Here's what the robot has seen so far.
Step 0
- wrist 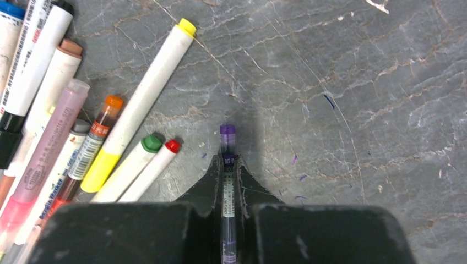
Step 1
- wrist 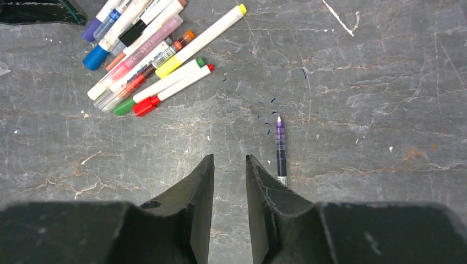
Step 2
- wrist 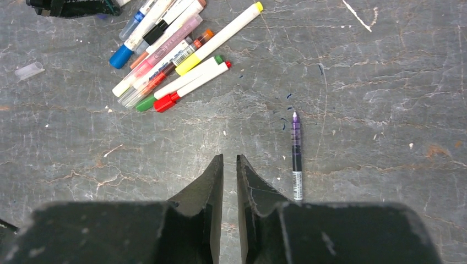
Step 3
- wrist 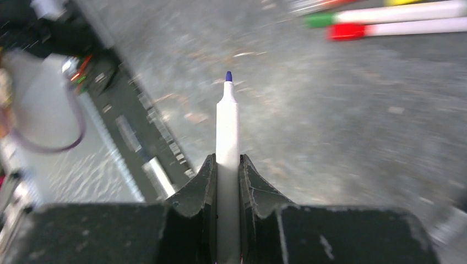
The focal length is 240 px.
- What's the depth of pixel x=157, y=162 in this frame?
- 36.3 centimetres
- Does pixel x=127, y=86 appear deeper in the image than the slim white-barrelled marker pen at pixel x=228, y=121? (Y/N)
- Y
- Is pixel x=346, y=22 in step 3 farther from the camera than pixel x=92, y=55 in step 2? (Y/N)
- N
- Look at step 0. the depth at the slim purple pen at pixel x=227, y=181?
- 10.0 centimetres
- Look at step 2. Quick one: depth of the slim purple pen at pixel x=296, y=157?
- 25.0 centimetres
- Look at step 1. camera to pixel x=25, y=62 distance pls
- 31.4 centimetres
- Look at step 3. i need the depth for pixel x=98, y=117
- 43.4 centimetres
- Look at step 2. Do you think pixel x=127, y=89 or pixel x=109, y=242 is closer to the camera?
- pixel x=109, y=242
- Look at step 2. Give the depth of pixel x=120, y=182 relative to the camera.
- 31.1 centimetres
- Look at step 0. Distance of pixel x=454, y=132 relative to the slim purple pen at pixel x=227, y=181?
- 15.3 centimetres
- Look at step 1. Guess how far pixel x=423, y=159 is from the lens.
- 23.4 centimetres
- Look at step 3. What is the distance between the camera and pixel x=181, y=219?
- 4.3 centimetres
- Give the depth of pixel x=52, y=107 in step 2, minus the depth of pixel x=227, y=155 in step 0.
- 20.3 centimetres
